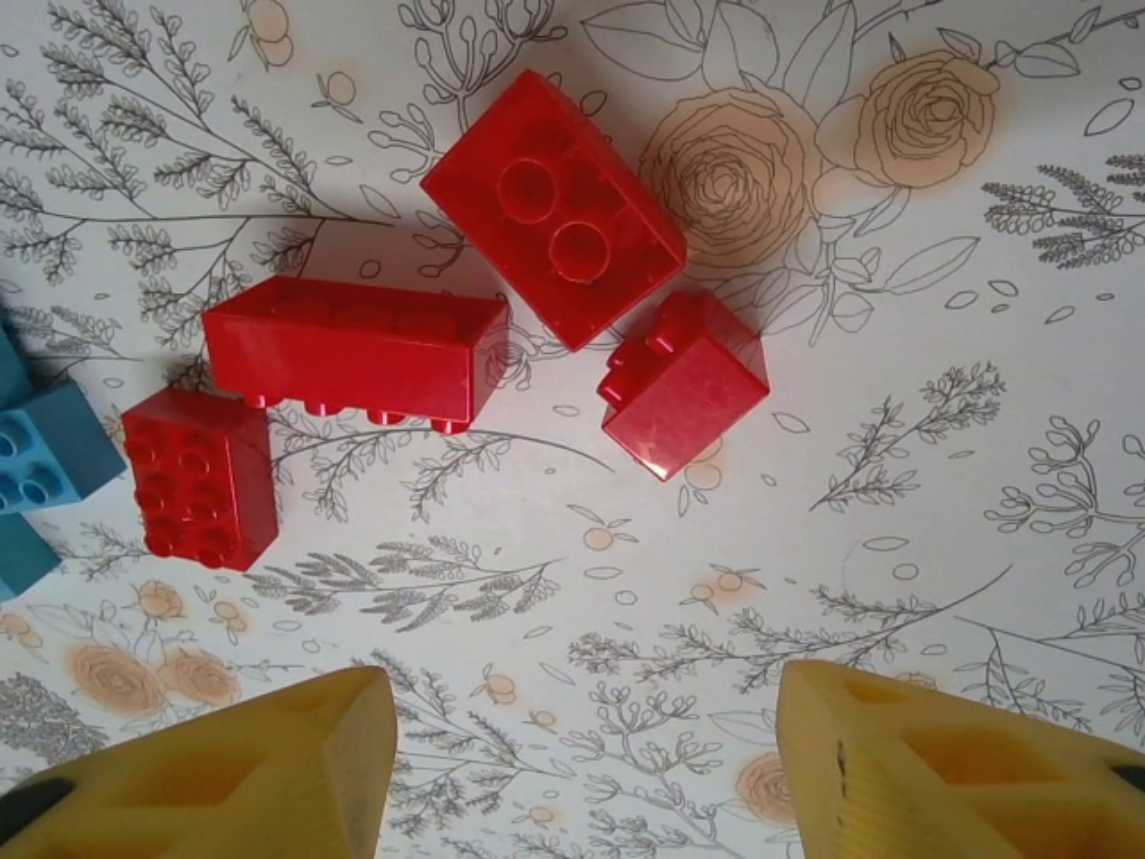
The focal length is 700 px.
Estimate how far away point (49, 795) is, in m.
0.061
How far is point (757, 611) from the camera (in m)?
0.207
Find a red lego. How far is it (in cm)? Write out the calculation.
Pixel: (534, 183)
Endpoints: (476, 122), (638, 301)
Size in pixels = √((638 − 476)² + (301 − 122)²) = 241 px
Real size ≈ 4.7 cm
Distance = focal length × real size ÷ size in pixels = 700 × 4.7 ÷ 241 = 13.7 cm
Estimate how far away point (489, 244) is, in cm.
14.5
